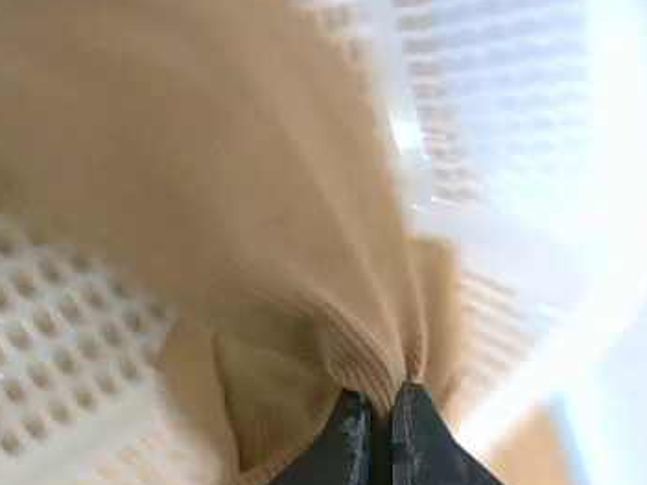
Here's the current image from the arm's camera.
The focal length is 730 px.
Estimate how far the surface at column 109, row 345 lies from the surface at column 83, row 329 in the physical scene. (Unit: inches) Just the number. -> 0.4
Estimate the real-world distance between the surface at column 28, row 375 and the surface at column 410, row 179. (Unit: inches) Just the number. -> 7.8
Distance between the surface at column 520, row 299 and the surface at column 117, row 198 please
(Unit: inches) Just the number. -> 7.0
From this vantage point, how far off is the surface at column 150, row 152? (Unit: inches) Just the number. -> 7.9
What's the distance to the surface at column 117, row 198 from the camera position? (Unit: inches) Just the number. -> 8.1
